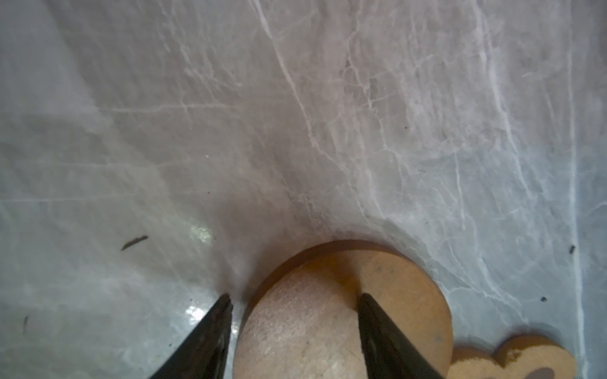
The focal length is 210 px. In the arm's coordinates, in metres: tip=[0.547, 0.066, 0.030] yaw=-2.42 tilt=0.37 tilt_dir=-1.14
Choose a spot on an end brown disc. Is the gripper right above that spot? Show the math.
End brown disc: pixel (404, 295)
Going straight down, the gripper lands at: (294, 308)
Gap right in the image ≈ 0.052 m
Gap up in the image ≈ 0.002 m
Image right, in the arm's axes = (cos(yaw), sin(yaw)) = (cos(-2.42), sin(-2.42)) = (-0.751, -0.661)
Image up, in the arm's axes = (-sin(yaw), cos(yaw)) = (0.661, -0.751)
Move = gap right · image right + gap up · image up = 0.052 · (-0.751, -0.661) + 0.002 · (0.661, -0.751) = (-0.038, -0.036) m
Goal = tip + move = (0.547, 0.066) + (-0.038, -0.036) = (0.509, 0.030) m
Distance to move = √((-0.038)² + (-0.036)²) = 0.052 m
Lined up (within 0.02 m)? 0.052 ≥ 0.02, so no
